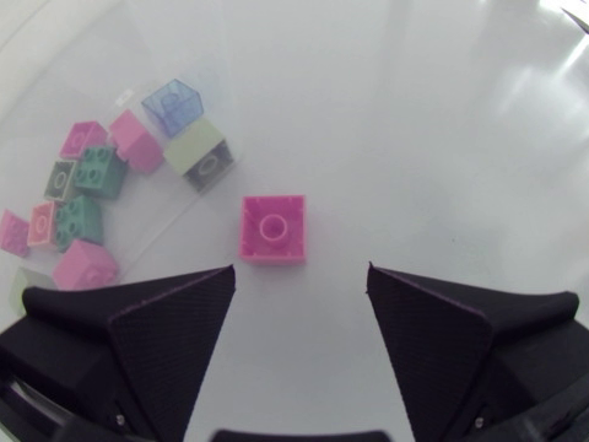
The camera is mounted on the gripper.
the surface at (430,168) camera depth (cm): 25
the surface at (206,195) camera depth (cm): 26
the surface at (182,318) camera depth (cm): 7
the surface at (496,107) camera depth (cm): 26
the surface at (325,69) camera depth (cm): 28
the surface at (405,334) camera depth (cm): 7
